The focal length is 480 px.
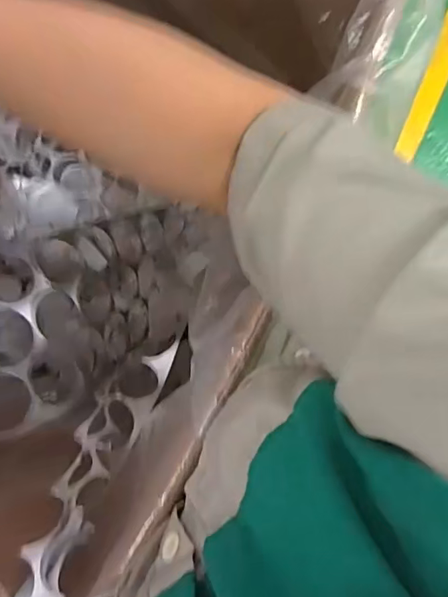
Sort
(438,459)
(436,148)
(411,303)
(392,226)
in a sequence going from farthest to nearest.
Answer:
(436,148) > (392,226) > (411,303) > (438,459)

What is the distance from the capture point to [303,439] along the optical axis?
0.190m

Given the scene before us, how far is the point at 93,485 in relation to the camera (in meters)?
0.429

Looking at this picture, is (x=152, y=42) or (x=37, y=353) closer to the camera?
(x=152, y=42)

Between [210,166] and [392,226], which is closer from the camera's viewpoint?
[392,226]

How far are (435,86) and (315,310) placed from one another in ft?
3.320

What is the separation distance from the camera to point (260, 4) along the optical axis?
0.426m

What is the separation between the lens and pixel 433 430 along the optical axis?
0.439 ft

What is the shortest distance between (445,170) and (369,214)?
3.013ft

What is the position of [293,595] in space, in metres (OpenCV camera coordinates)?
(0.026, 0.108, 0.168)

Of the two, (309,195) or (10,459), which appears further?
(10,459)

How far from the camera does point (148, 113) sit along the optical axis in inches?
10.37

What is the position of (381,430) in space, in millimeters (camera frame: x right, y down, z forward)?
(49, 41, 146)

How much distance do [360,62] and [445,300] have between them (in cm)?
19.1

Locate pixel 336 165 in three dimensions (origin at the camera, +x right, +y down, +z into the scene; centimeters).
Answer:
(4.8, -5.6, 20.6)

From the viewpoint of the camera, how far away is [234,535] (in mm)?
210

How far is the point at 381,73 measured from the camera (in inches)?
11.16

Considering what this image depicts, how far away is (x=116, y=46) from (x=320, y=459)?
22.1cm

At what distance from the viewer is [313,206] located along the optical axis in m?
0.197

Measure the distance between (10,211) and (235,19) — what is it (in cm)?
45.2

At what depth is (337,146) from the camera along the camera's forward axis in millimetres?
213

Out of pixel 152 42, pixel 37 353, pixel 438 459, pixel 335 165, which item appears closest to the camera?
pixel 438 459
